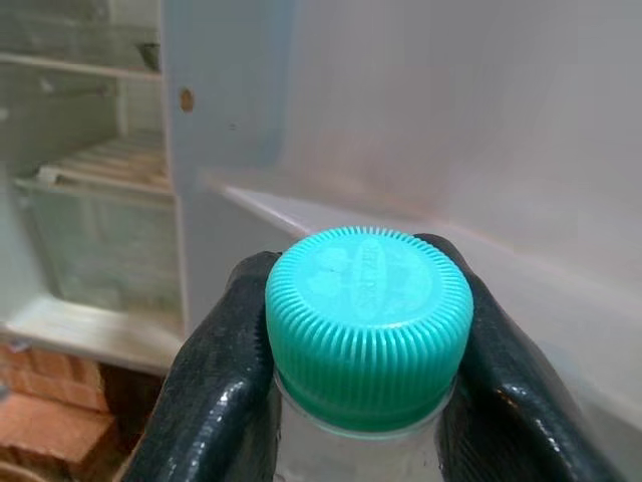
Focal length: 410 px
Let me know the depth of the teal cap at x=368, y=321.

about 0.057 m

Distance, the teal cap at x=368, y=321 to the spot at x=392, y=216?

about 0.196 m

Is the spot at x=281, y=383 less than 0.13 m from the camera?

yes

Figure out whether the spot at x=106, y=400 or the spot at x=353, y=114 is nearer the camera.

the spot at x=353, y=114

